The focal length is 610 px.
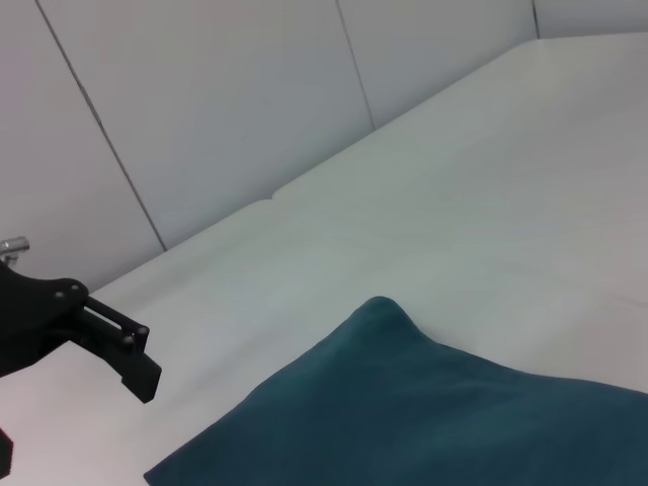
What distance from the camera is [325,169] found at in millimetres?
877

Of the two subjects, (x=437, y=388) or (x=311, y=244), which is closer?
(x=437, y=388)

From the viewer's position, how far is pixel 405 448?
0.384 m

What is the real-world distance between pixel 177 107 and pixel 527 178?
0.444 meters

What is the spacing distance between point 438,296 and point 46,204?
0.501 metres

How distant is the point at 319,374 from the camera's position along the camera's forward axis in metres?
0.472

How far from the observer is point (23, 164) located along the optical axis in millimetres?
720

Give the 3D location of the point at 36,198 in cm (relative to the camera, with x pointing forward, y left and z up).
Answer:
(73.8, 34.9, 5.6)

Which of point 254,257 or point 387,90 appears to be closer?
point 254,257

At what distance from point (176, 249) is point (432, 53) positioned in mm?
519

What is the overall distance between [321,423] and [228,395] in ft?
0.325

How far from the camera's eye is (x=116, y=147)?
771mm

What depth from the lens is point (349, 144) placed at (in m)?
0.958

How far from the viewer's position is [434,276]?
0.539m

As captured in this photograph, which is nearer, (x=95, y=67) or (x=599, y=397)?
(x=599, y=397)

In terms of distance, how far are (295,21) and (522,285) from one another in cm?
53.8

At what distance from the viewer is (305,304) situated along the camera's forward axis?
1.879 ft

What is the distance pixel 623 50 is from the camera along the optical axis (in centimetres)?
89.5

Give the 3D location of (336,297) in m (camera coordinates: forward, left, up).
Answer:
(0.564, -0.006, -0.047)

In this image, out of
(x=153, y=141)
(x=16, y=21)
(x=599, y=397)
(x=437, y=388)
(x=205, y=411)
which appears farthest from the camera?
(x=153, y=141)

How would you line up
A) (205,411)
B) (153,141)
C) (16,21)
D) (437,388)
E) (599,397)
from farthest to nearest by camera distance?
1. (153,141)
2. (16,21)
3. (205,411)
4. (437,388)
5. (599,397)

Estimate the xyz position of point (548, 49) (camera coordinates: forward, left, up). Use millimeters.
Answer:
(1020, -360, 325)

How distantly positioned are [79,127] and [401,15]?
500 millimetres
